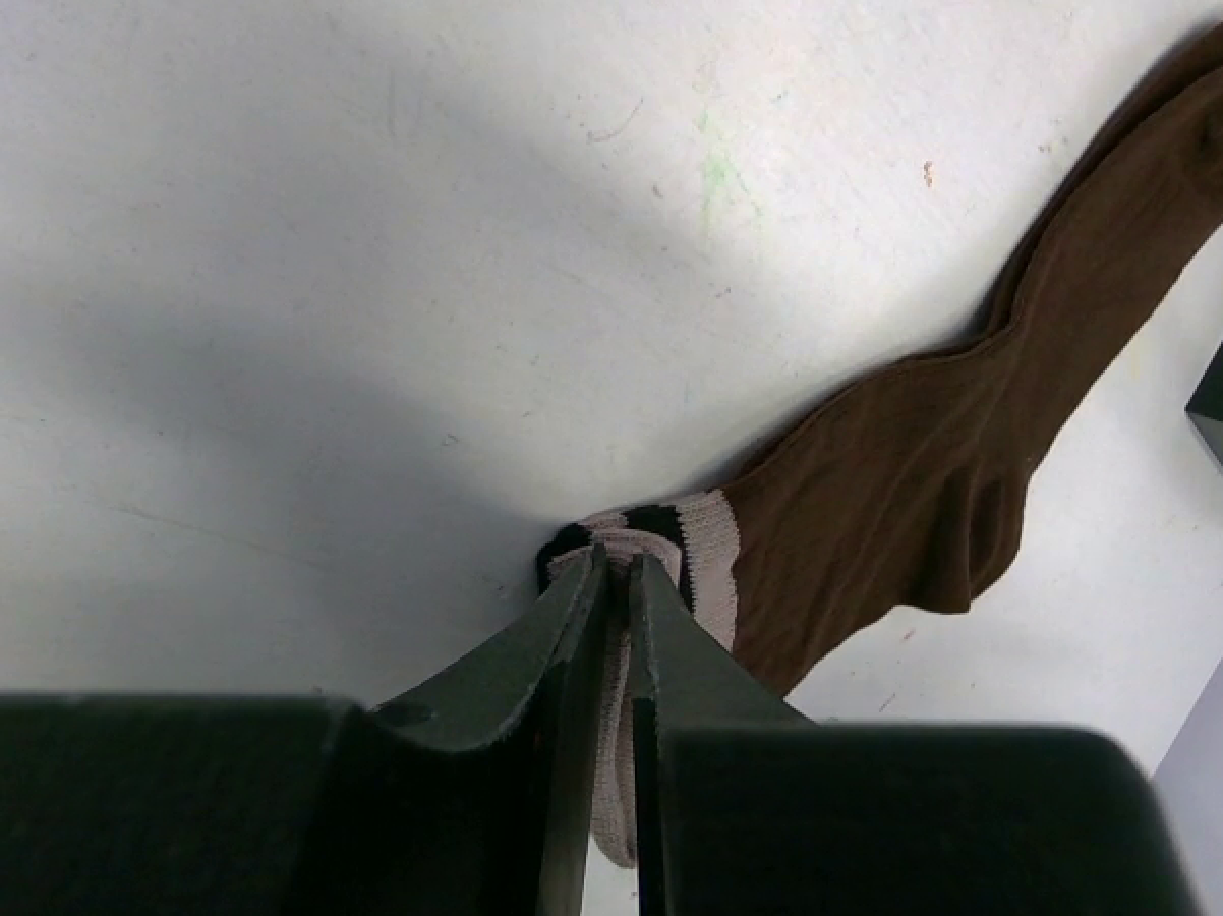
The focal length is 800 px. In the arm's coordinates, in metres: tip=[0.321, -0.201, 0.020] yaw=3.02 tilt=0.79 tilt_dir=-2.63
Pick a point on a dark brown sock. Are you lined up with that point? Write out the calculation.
Dark brown sock: at (916, 459)
Where the gripper would land if it went straight down: (583, 544)
Gap right in the image ≈ 0.097 m
Gap up in the image ≈ -0.004 m
Image right, in the arm's axes = (cos(yaw), sin(yaw)) = (cos(3.02), sin(3.02)) = (-0.993, 0.121)
Image up, in the arm's axes = (-sin(yaw), cos(yaw)) = (-0.121, -0.993)
Move = gap right × image right + gap up × image up = 0.097 × (-0.993, 0.121) + (-0.004) × (-0.121, -0.993) = (-0.096, 0.016) m
New position = tip + move = (0.321, -0.201) + (-0.096, 0.016) = (0.225, -0.185) m
Length of the move = √((-0.096)² + 0.016²) = 0.097 m
Lined up (within 0.02 m)? 0.097 ≥ 0.02, so no
